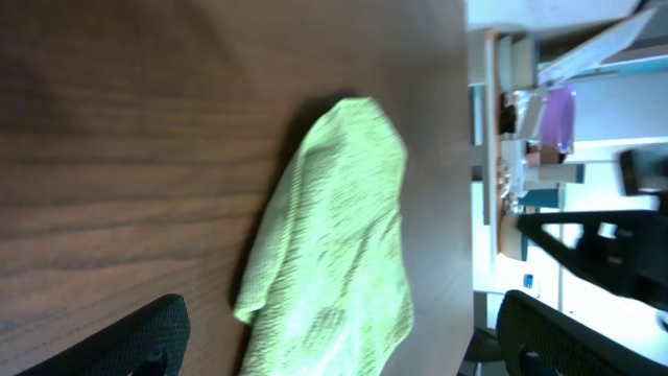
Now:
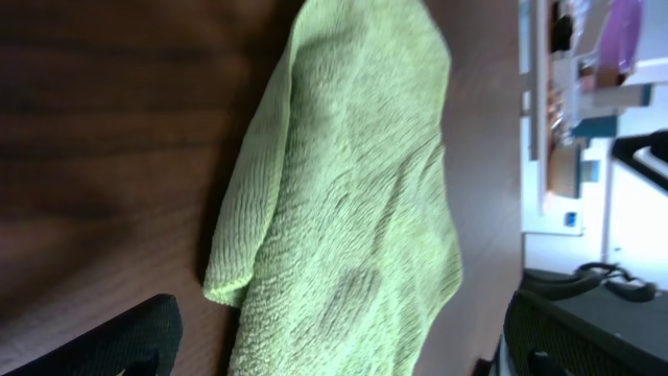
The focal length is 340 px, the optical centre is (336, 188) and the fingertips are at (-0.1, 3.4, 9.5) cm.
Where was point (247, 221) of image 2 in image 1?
[267, 266]
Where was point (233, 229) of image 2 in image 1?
[257, 271]
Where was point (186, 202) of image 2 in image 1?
[229, 252]
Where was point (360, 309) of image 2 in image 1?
[330, 337]
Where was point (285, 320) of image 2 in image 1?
[282, 335]
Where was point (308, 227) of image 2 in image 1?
[301, 272]
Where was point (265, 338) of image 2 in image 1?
[270, 345]
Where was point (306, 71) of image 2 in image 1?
[307, 171]
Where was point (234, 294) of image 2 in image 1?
[251, 314]
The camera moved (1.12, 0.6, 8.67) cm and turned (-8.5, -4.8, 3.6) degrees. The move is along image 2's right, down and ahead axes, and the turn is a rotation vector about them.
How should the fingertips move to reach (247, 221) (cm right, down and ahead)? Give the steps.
Match in image 1: (267, 266)
Lens distortion: small
Corrected for the turn = (267, 266) rotated by (8.5, 4.8, -3.6) degrees = (301, 217)
Disparity in x = 301 - 247 = 54 px
Pixels from centre = 301 - 336 = -35 px
Depth = (focal length * move right - pixels from centre * move ahead) / disparity = (340 * 1.12 - (-35) * 8.67) / 54 = (380.8 - (-303.45)) / 54 = 684.25 / 54 = 12.7 cm
Right of the camera = (x - centre x) * depth / focal length = (247 - 336) * 12.7 / 340 = -3.3 cm
Down from the camera = (y - centre y) * depth / focal length = (221 - 188) * 12.7 / 340 = 1.2 cm
Offset = (right, down, depth) - fingertips = (-3.3, 1.2, 12.7) - (-0.1, 3.4, 9.5) = (-3.2, -2.2, 3.2) cm
Between the fingers? no
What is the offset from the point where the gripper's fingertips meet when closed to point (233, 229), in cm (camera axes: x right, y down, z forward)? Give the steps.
Match in image 1: (257, 271)
Lens distortion: small
Corrected for the turn = (257, 271) rotated by (8.5, 4.8, -3.6) degrees = (292, 222)
Disparity in x = 292 - 233 = 59 px
Pixels from centre = 292 - 336 = -44 px
Depth = (focal length * move right - pixels from centre * move ahead) / disparity = (340 * 1.12 - (-44) * 8.67) / 59 = (380.8 - (-381.48)) / 59 = 762.28 / 59 = 12.9 cm
Right of the camera = (x - centre x) * depth / focal length = (233 - 336) * 12.9 / 340 = -3.9 cm
Down from the camera = (y - centre y) * depth / focal length = (229 - 188) * 12.9 / 340 = 1.6 cm
Offset = (right, down, depth) - fingertips = (-3.9, 1.6, 12.9) - (-0.1, 3.4, 9.5) = (-3.8, -1.8, 3.4) cm
Between the fingers? no
